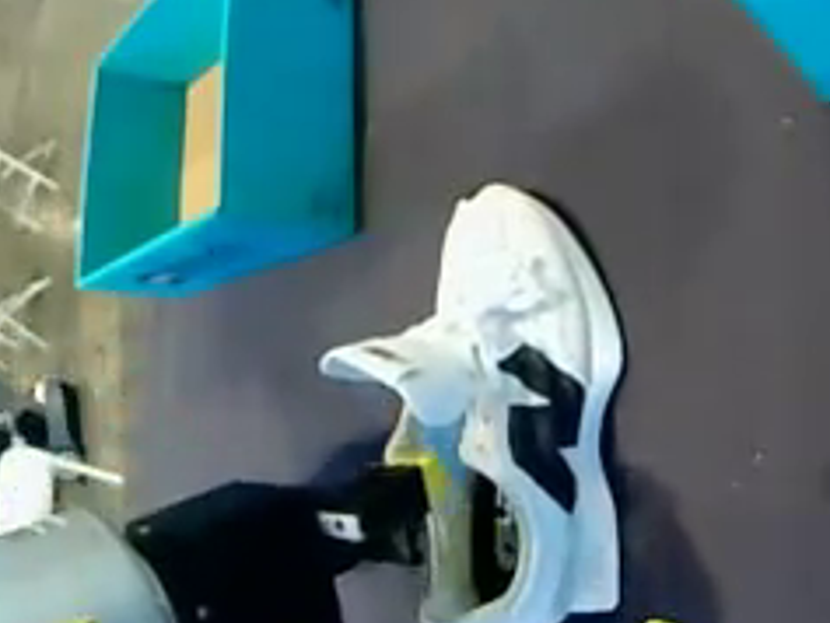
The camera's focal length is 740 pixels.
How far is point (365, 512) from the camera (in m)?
0.318
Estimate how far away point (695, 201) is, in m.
0.400
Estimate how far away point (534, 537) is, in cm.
39.3
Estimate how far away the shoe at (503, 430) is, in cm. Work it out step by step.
True size ≈ 22.4 cm
Edges: (441, 269), (574, 611)
Size in pixels = √((574 − 441)² + (611 − 269)²) = 367 px
Depth = focal length × true size / size in pixels = 740 × 22.4 / 367 = 45.2 cm
